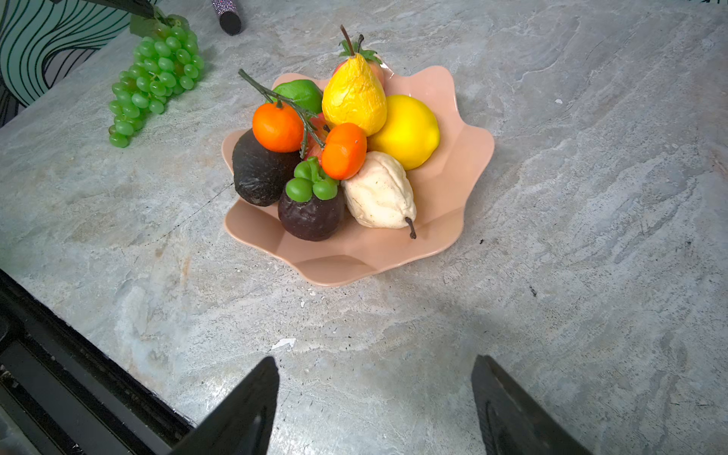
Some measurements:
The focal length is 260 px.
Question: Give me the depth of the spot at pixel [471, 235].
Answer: Approximately 25.9 centimetres.

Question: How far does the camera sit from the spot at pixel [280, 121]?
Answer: 19.5 centimetres, roughly.

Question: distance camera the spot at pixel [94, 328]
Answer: It's 26.0 centimetres away.

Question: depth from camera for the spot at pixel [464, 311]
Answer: Around 23.0 centimetres.

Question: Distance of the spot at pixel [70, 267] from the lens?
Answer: Around 29.3 centimetres.

